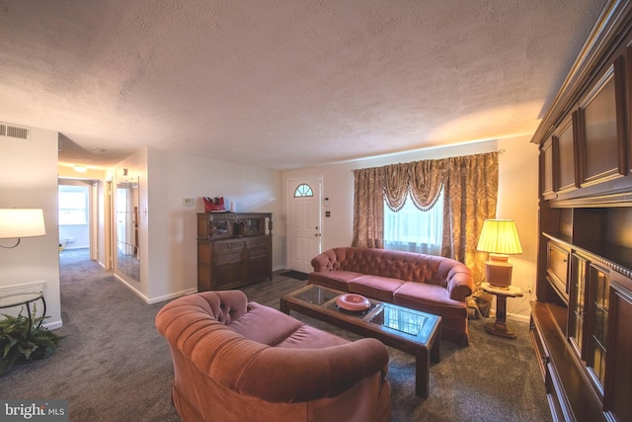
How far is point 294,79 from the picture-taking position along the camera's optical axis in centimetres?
165

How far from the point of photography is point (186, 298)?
162 cm

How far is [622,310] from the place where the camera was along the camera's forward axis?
3.38ft

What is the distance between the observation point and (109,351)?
2.33m

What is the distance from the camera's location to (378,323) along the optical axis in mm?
2098

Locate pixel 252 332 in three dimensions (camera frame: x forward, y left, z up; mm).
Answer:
(1861, 507, -967)

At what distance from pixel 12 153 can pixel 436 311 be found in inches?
190

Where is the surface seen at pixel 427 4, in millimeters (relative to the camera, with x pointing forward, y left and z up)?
(1034, -491, 913)

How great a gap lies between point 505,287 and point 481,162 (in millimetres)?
1565

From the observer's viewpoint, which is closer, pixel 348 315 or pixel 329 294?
pixel 348 315

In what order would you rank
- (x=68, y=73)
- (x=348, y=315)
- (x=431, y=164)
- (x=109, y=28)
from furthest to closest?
(x=431, y=164) → (x=348, y=315) → (x=68, y=73) → (x=109, y=28)

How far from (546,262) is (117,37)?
3.86 metres

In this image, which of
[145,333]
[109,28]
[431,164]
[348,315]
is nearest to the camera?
[109,28]

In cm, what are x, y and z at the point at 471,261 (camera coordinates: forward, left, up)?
(315, -210, -68)

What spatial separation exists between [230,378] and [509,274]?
3.02 m

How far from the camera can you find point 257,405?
98 cm

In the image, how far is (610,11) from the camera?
0.95 meters

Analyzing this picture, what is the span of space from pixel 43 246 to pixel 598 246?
16.7 feet

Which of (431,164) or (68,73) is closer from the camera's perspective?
(68,73)

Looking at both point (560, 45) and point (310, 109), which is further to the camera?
point (310, 109)

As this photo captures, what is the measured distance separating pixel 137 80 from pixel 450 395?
10.7 feet

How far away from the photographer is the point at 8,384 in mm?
1850

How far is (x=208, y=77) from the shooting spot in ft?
5.29
